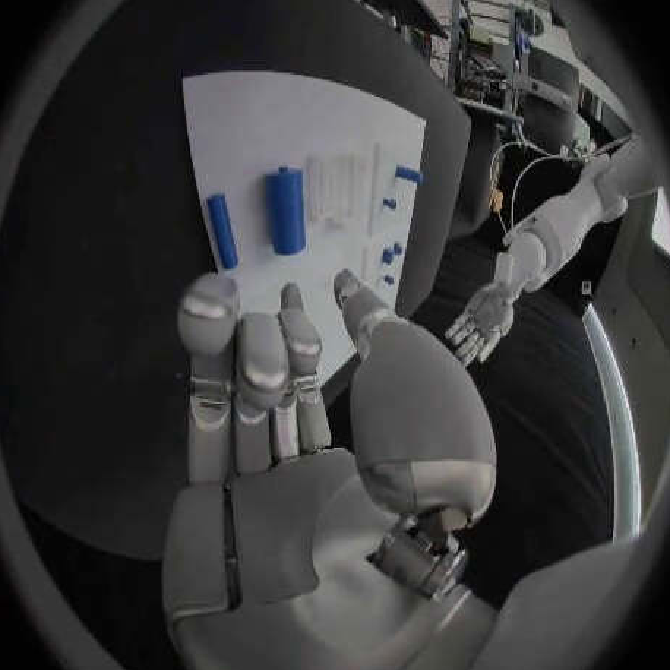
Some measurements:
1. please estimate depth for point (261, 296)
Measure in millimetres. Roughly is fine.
196 millimeters
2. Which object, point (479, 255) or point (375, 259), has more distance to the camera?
point (479, 255)
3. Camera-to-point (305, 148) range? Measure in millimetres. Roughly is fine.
154 millimeters
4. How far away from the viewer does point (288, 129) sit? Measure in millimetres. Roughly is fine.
135 millimeters
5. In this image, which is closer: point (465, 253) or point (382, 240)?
point (382, 240)
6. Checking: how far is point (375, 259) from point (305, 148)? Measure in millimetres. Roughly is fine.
196 millimeters
